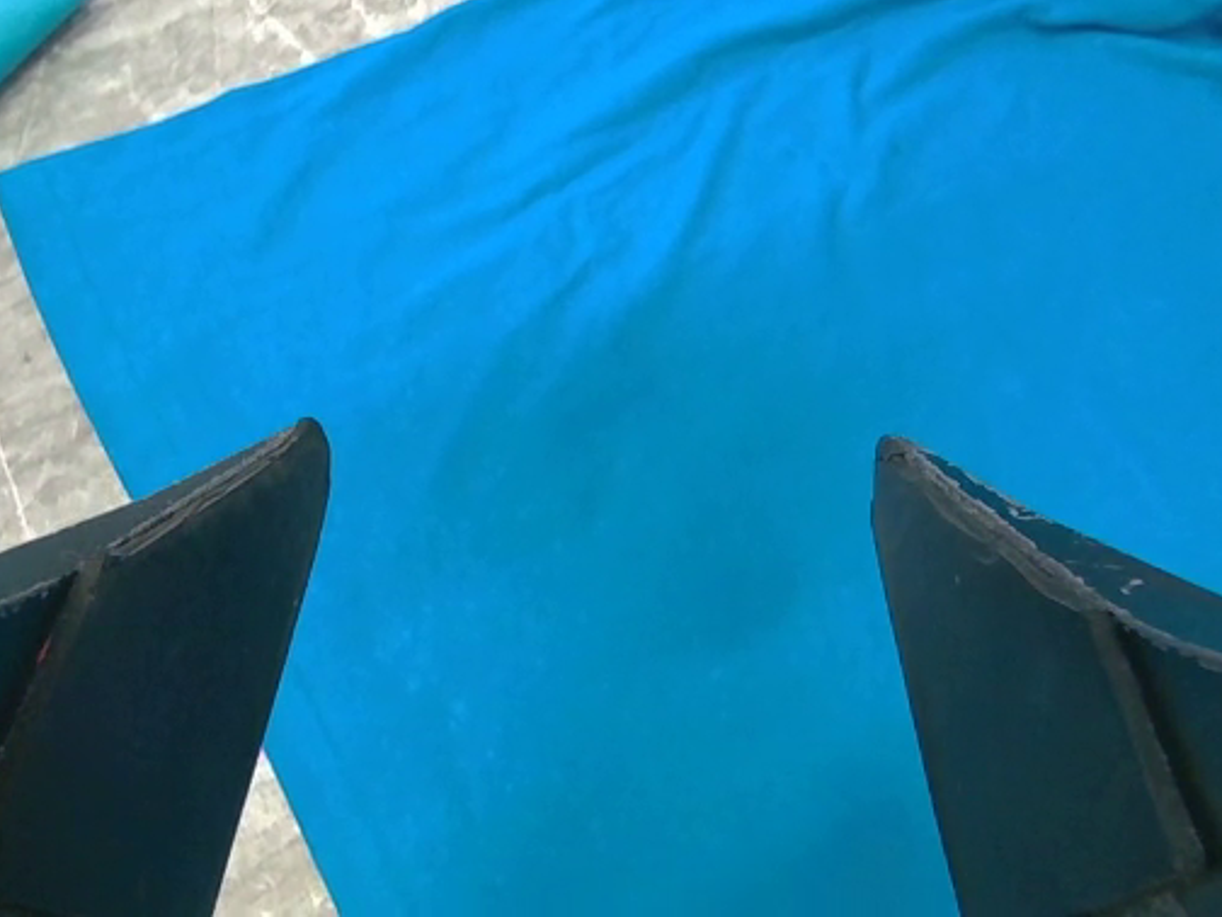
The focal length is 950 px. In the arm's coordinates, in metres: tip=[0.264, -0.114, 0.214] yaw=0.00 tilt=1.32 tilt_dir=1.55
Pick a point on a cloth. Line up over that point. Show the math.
Cloth: pixel (995, 163)
Where the gripper would land: (575, 631)
Gap right in the image ≈ 0.176 m
Gap up in the image ≈ 0.201 m
Image right, in the arm's axes = (cos(yaw), sin(yaw)) = (cos(0.00), sin(0.00)) = (1.000, 0.000)
Image up, in the arm's axes = (-sin(yaw), cos(yaw)) = (0.000, 1.000)
Move = gap right × image right + gap up × image up = 0.176 × (1.000, 0.000) + 0.201 × (0.000, 1.000) = (0.176, 0.201) m
Goal = tip + move = (0.264, -0.114) + (0.176, 0.201) = (0.440, 0.087) m
Distance to move = √(0.176² + 0.201²) = 0.267 m
Lined up before moving (within 0.02 m)? 0.267 ≥ 0.02, so no
